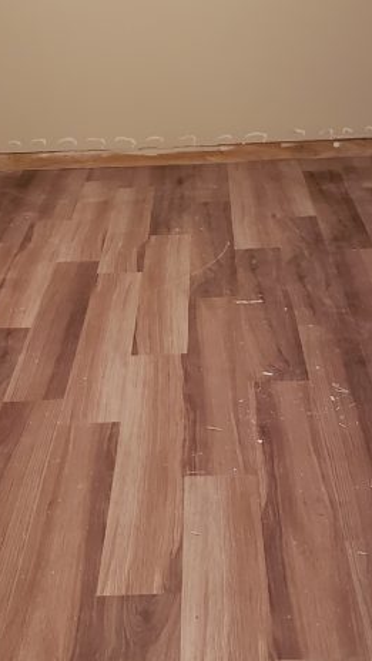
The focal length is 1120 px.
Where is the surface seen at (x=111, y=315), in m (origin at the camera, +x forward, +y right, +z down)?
(3.83, -0.25, -0.05)

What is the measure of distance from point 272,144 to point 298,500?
3.27m

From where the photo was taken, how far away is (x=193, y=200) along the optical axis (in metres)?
5.10

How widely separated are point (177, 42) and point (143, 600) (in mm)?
3709

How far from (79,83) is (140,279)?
181 centimetres

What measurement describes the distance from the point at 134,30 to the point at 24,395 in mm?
2776

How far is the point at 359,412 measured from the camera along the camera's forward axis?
314cm

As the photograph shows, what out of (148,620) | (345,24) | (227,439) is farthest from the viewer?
(345,24)

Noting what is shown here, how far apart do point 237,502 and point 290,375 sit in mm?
714

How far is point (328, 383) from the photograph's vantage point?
331 cm

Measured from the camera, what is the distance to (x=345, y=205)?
4.94m

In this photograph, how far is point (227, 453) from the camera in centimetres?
295

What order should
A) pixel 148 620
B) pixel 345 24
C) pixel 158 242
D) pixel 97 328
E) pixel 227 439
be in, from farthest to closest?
pixel 345 24 → pixel 158 242 → pixel 97 328 → pixel 227 439 → pixel 148 620

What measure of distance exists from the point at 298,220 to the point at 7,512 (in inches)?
95.4

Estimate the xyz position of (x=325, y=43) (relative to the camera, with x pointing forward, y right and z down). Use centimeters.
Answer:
(553, 69, -142)

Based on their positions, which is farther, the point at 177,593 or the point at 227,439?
the point at 227,439

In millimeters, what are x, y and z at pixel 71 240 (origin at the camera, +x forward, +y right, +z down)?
(4634, -474, -376)

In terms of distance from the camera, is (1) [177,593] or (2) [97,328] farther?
(2) [97,328]

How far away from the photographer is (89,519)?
2.68m

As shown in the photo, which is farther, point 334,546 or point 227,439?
point 227,439

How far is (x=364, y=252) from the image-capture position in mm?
4356

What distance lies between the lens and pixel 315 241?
4.50m

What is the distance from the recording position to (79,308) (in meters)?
3.90
